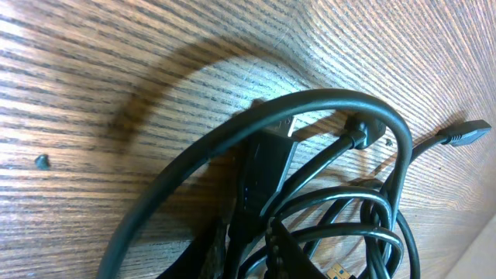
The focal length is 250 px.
how far away is the small plug located at (463, 132) from the camera in this shot
[cm] 17.5 cm
Looking at the image, how far left or right of the fingertips is the small plug located at (463, 132), in cm? Right: 15.3 cm
